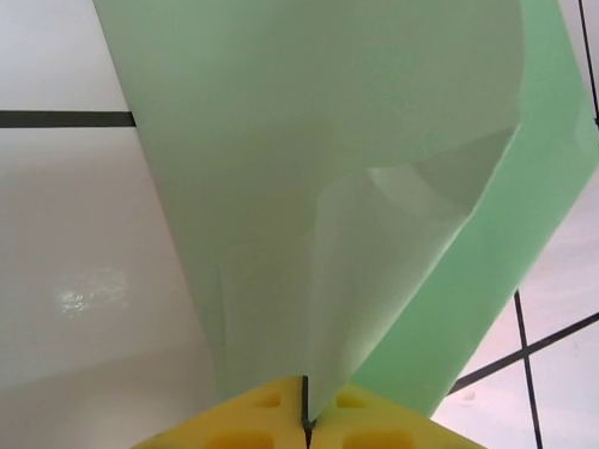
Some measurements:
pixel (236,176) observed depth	134 mm
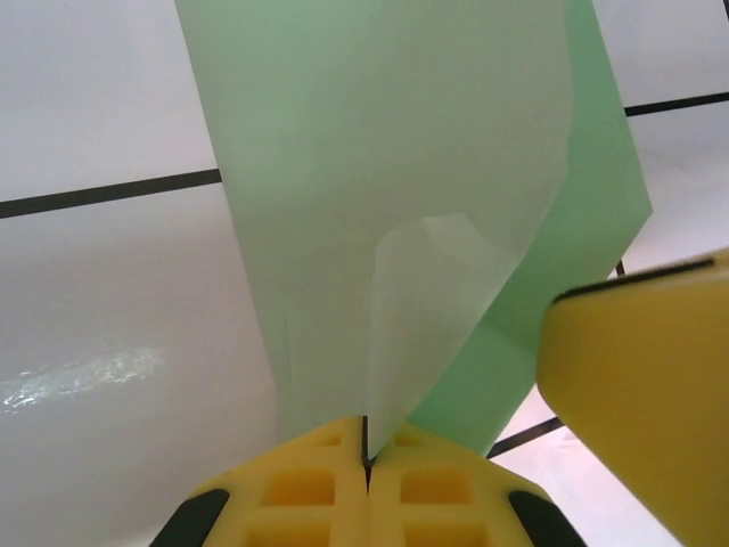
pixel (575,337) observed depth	63 mm
